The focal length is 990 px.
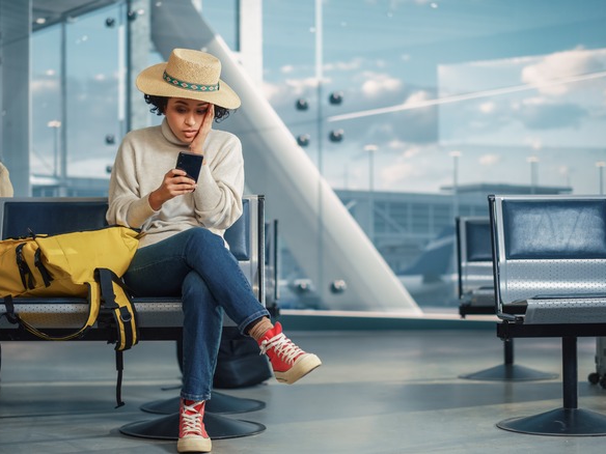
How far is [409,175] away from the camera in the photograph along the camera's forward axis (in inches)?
411

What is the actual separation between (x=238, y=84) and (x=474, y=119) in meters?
2.47

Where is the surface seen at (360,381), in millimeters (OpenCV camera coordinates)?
(331, 891, 5707)

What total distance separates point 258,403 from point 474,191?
6.07 m

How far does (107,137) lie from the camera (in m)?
10.3

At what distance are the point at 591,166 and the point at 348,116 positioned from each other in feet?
8.28

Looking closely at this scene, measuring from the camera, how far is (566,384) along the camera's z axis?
3957 millimetres

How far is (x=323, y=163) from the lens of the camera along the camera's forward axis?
10.5 m

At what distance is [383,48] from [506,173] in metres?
1.86

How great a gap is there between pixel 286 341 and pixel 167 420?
0.76 metres

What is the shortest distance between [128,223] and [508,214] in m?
1.58

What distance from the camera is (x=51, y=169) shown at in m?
10.2

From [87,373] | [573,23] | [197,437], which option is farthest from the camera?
[573,23]

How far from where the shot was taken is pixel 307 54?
10.5m

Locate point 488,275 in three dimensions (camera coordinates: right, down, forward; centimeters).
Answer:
(121, 32, 650)

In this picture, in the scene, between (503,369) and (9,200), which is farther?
(503,369)

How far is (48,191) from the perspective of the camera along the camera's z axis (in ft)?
33.5

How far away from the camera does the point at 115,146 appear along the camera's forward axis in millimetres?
10276

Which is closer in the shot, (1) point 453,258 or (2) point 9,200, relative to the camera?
(2) point 9,200

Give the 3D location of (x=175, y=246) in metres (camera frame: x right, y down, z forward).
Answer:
(-0.45, 0.07, 3.54)

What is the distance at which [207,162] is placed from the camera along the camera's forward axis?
383cm

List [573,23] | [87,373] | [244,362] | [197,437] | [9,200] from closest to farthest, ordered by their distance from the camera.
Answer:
[197,437], [9,200], [244,362], [87,373], [573,23]

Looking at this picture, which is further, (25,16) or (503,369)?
(25,16)
